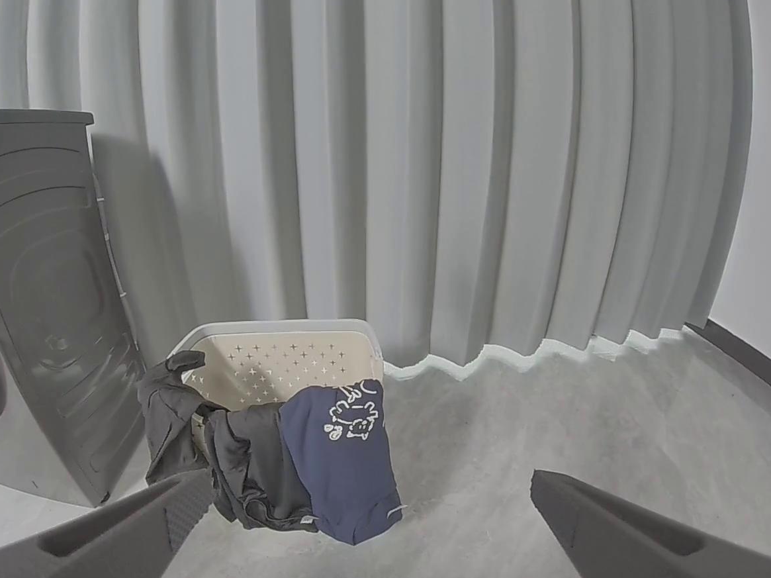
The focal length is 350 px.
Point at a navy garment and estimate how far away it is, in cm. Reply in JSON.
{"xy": [330, 427], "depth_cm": 44.9}
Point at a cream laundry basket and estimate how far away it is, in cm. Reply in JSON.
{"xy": [259, 360], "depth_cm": 72.5}
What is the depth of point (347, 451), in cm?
45.3
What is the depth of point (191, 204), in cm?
86.1
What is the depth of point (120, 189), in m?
0.814
